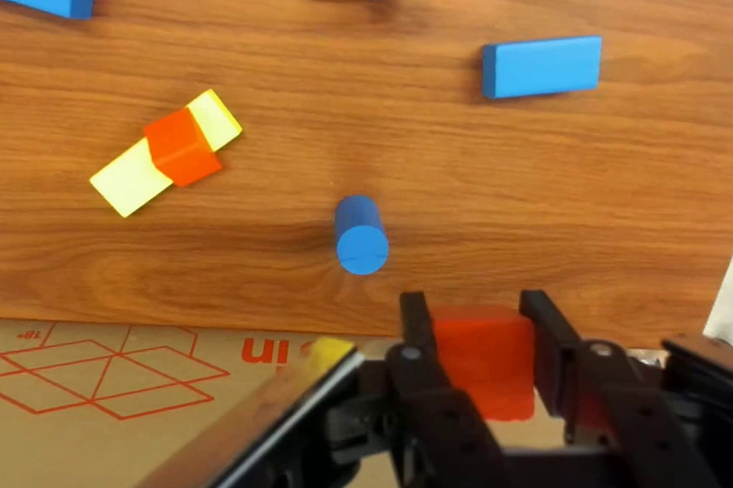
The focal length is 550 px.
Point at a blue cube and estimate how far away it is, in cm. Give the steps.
Pixel: (548, 65)
Edges: (539, 40), (544, 93)
Size in pixels = √((544 - 539)² + (93 - 40)²) = 53 px
True size ≈ 2.8 cm
Depth = focal length × true size / size in pixels = 550 × 2.8 / 53 = 29.1 cm
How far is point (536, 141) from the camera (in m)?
0.342
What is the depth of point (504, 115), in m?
0.334
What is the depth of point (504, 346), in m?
0.156
